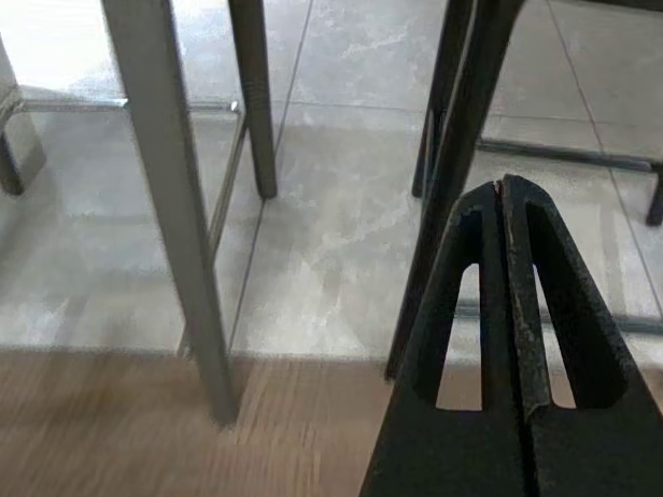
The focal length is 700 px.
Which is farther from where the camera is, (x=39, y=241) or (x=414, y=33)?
(x=414, y=33)

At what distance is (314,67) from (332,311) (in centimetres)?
66.6

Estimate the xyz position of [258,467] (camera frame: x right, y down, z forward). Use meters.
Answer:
(-0.078, 0.246, 0.813)

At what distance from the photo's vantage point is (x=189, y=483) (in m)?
0.80

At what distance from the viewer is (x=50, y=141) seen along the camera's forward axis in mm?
1251

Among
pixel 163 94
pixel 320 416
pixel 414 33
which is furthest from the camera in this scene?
pixel 414 33

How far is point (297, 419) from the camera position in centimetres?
85.4

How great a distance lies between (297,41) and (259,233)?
24.50 inches

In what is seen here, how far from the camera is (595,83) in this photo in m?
1.43

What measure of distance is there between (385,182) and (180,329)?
0.42m

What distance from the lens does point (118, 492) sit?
798 mm

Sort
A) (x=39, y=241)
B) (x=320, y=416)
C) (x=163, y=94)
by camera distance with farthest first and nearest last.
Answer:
(x=39, y=241), (x=320, y=416), (x=163, y=94)

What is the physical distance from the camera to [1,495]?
802 mm

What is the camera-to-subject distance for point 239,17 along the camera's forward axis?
0.92m

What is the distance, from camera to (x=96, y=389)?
89.3cm

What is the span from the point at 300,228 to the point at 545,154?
0.40 metres

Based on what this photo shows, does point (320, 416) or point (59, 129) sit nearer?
point (320, 416)

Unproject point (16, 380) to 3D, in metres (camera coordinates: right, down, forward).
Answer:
(-0.371, 0.157, 0.907)

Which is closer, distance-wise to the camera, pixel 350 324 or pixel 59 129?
pixel 350 324

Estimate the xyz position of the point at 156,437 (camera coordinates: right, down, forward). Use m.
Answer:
(-0.196, 0.216, 0.845)

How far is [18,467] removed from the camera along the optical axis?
82.3 cm

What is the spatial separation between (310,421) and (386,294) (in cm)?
22.7

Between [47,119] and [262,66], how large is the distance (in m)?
0.51
